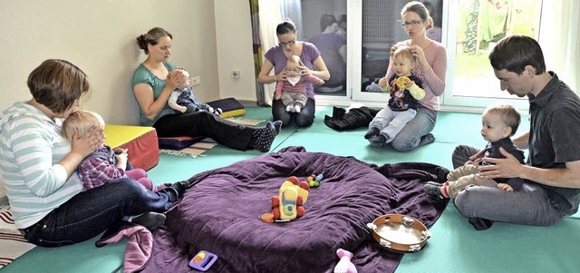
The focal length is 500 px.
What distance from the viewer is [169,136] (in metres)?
3.73

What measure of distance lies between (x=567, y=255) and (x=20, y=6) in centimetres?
309

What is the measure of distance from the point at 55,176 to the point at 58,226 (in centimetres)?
30

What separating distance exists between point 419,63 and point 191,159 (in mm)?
1693

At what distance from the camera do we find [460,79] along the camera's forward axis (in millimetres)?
4559

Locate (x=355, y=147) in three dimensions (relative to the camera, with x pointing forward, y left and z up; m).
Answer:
(3.53, -0.47, -0.08)

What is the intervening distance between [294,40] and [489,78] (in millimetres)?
1915

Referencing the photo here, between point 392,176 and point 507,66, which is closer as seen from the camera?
point 507,66

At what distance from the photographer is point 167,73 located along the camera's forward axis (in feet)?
12.5

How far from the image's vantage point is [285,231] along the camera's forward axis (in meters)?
2.08

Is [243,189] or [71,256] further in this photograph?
[243,189]

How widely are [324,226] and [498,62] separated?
1.01 m

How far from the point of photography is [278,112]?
13.5ft

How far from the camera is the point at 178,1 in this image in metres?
4.37

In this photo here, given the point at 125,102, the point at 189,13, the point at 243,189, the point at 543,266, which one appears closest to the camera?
the point at 543,266

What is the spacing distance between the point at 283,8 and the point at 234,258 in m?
3.16

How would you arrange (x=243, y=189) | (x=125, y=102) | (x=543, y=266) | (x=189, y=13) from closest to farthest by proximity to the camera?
(x=543, y=266), (x=243, y=189), (x=125, y=102), (x=189, y=13)

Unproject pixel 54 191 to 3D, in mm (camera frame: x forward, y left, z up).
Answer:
(2076, 983, -231)

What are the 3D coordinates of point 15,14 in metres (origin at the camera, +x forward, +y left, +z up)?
(2.86, 1.58, 0.70)

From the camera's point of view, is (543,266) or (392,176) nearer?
(543,266)

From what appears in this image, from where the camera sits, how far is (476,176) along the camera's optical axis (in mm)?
2359

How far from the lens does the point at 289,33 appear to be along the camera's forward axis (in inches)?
154

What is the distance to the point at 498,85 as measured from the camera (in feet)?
14.8
